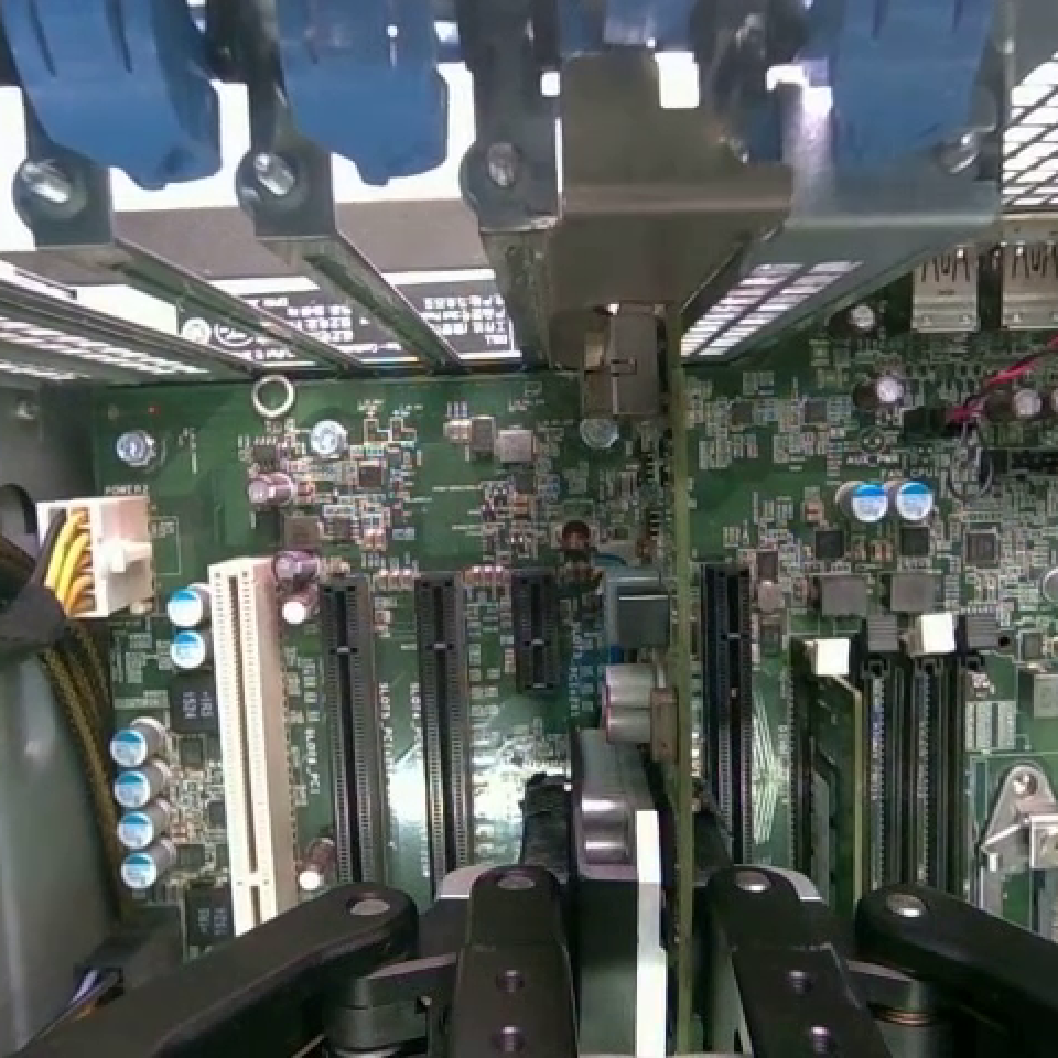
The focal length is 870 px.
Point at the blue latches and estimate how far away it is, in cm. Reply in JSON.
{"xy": [358, 91], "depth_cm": 6.6}
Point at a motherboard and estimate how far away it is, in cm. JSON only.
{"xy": [415, 472], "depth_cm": 18.7}
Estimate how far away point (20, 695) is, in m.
0.172
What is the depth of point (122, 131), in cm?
6.7
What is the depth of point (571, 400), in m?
0.186
